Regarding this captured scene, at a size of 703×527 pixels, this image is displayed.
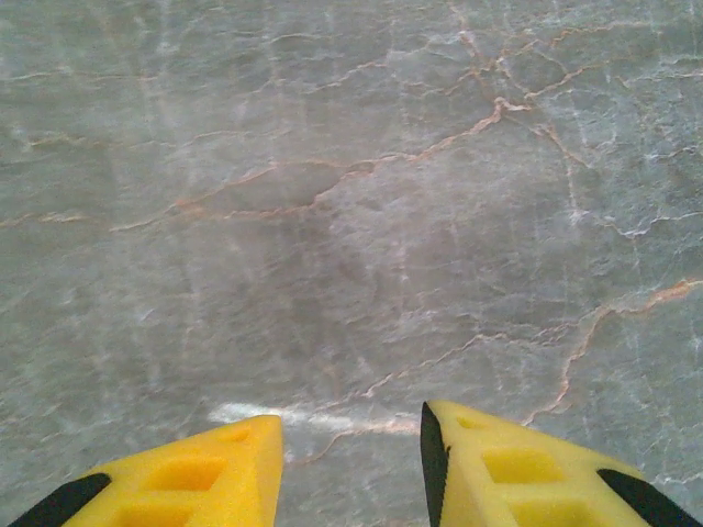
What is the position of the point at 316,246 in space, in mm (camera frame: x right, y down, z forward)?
(-11, -7, 163)

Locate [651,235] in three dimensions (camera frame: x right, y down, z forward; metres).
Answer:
(0.126, -0.012, 0.177)

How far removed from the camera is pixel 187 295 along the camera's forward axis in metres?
0.159

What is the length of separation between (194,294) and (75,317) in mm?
43

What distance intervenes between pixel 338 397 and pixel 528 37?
0.157 metres

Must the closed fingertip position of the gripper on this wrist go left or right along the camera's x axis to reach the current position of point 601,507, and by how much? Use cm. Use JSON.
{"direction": "right", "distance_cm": 3.1}

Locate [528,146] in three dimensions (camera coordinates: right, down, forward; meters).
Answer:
(0.071, -0.046, 0.168)

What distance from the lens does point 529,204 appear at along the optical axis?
0.170 m

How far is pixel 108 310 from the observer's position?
0.157m

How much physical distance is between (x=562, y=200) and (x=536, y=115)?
3.5 centimetres

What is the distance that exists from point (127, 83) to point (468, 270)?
142 millimetres

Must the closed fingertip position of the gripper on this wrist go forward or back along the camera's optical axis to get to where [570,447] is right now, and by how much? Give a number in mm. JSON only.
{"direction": "back", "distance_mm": 24}

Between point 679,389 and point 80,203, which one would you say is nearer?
point 80,203

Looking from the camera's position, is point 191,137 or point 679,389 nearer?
point 191,137

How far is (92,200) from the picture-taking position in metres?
0.153

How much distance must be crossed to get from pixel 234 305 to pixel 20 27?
11.9 cm

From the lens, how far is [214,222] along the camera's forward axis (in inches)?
6.21

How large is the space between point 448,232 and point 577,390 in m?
0.087

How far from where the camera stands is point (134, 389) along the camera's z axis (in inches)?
6.30

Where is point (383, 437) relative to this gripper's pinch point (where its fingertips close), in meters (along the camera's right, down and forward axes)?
(0.014, 0.035, 0.079)

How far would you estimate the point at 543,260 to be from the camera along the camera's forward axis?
0.173 meters

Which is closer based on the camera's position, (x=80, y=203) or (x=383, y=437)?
(x=80, y=203)

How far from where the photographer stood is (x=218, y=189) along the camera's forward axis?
0.157 metres

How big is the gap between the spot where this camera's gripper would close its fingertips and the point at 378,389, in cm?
7.9

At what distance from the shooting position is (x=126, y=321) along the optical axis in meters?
0.158
